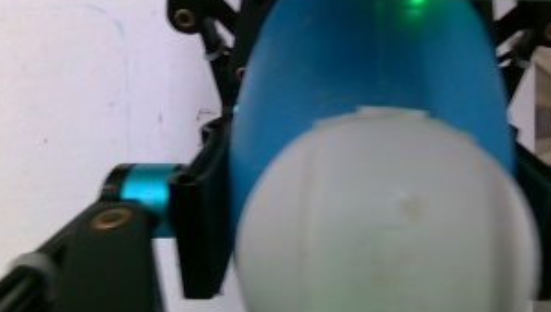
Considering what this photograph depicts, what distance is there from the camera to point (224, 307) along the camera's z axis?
31.6 cm

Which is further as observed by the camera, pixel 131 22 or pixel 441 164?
pixel 131 22

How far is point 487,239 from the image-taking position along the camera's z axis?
5.8cm

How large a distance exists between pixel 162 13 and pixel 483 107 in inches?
10.91

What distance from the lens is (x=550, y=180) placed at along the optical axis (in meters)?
0.07

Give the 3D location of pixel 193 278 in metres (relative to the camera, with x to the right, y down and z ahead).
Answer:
(-0.017, 0.026, 0.088)

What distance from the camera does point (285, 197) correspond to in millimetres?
64

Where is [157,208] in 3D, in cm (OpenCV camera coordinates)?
(-2.4, 1.1, 8.6)

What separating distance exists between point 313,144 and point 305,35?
0.085 feet

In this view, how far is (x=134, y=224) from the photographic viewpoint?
0.242 ft

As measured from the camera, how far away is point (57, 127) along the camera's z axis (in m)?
0.33

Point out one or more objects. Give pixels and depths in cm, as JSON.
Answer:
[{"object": "white cap", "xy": [384, 235], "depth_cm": 5.8}]

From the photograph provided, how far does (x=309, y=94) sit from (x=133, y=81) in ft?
0.86

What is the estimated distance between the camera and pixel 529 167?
80mm

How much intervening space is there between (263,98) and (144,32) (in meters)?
0.26

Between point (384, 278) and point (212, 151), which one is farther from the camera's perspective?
point (212, 151)

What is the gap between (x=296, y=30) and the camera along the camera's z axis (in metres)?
0.08

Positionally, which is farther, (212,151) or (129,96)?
(129,96)
